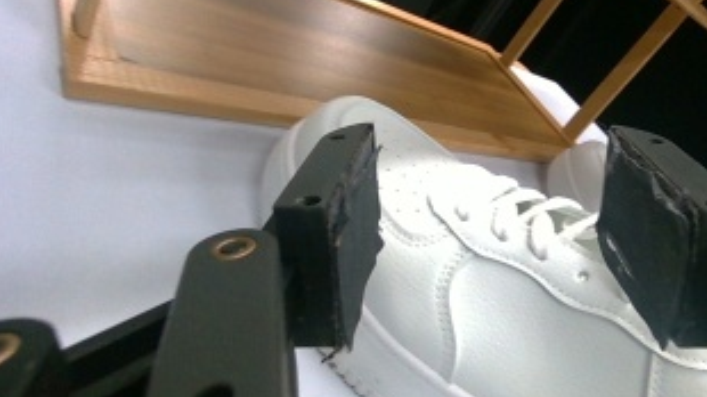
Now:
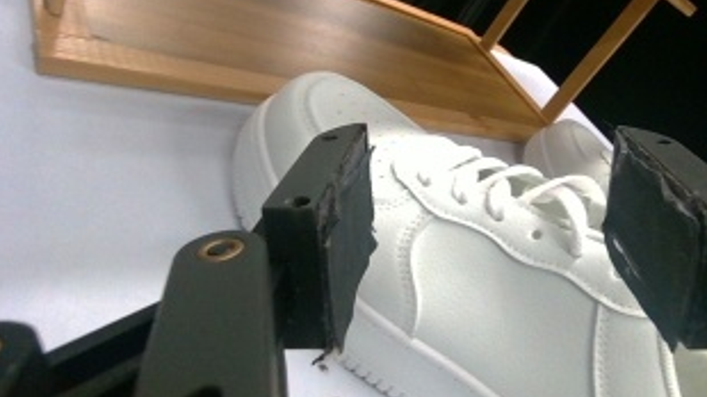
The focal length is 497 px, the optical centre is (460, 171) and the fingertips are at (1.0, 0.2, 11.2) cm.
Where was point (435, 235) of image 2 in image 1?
[475, 274]
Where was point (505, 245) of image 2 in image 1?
[549, 286]
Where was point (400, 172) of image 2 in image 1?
[436, 205]
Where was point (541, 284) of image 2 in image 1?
[590, 330]
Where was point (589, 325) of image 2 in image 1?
[642, 376]
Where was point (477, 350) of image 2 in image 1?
out of view
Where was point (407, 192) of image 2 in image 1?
[444, 228]
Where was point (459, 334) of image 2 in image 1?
[501, 381]
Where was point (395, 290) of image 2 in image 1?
[433, 332]
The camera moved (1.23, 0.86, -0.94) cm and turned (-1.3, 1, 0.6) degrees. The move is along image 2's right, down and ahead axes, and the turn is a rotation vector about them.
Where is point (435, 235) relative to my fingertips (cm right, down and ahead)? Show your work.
Same point in image 1: (475, 274)
Lens distortion: small
Without the rotation = (475, 274) rotated by (1.3, -1, -0.6) degrees = (467, 262)
Parallax in x = 467 − 435 = 32 px
Pixels from centre = 467 − 460 = 7 px
Depth = (focal length × move right − pixels from centre × move ahead) / parallax = (497 × 1.23 − 7 × (-0.94)) / 32 = (611.31 − (-6.58)) / 32 = 617.89 / 32 = 19.3 cm
Right of the camera = (x − centre x) × depth / focal length = (435 − 460) × 19.3 / 497 = -1.0 cm
Down from the camera = (y − centre y) × depth / focal length = (235 − 171) × 19.3 / 497 = 2.5 cm
From the fingertips = (right, down, depth) − fingertips = (-1.0, 2.5, 19.3) − (1.0, 0.2, 11.2) = (-2.0, 2.3, 8.1) cm
Between the fingers? no
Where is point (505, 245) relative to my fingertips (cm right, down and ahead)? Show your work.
Same point in image 1: (549, 286)
Lens distortion: small
Without the rotation = (549, 286) rotated by (1.3, -1, -0.6) degrees = (541, 273)
Parallax in x = 541 − 505 = 36 px
Pixels from centre = 541 − 460 = 81 px
Depth = (focal length × move right − pixels from centre × move ahead) / parallax = (497 × 1.23 − 81 × (-0.94)) / 36 = (611.31 − (-76.14)) / 36 = 687.45 / 36 = 19.1 cm
Right of the camera = (x − centre x) × depth / focal length = (505 − 460) × 19.1 / 497 = 1.7 cm
Down from the camera = (y − centre y) × depth / focal length = (245 − 171) × 19.1 / 497 = 2.8 cm
From the fingertips = (right, down, depth) − fingertips = (1.7, 2.8, 19.1) − (1.0, 0.2, 11.2) = (0.7, 2.6, 7.9) cm
Between the fingers? no
